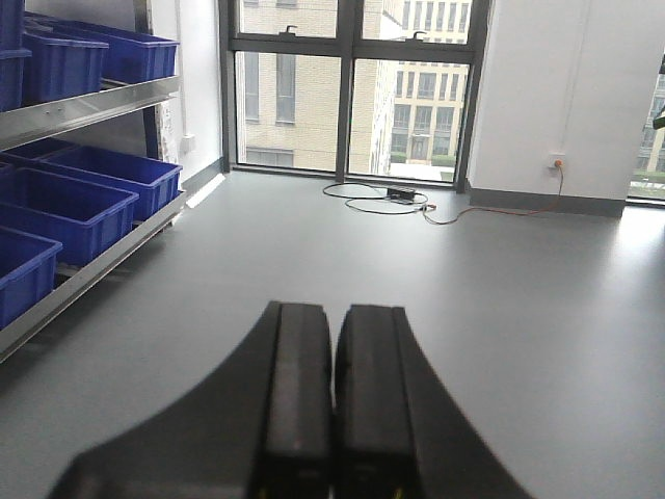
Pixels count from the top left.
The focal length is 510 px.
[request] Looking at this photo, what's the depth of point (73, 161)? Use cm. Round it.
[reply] 229 cm
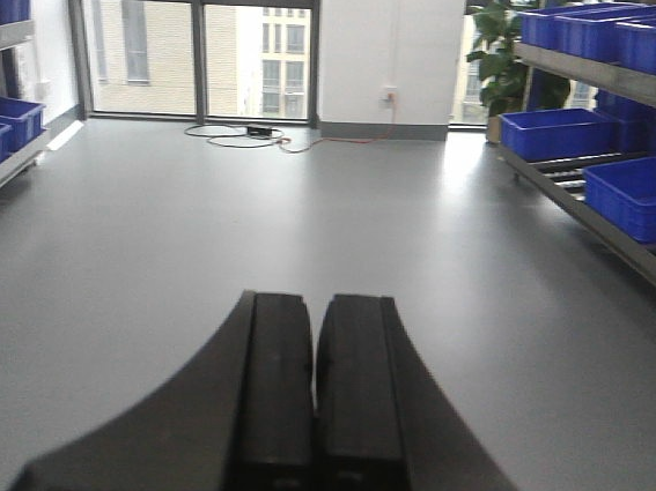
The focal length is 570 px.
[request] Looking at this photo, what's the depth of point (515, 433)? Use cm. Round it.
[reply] 143 cm
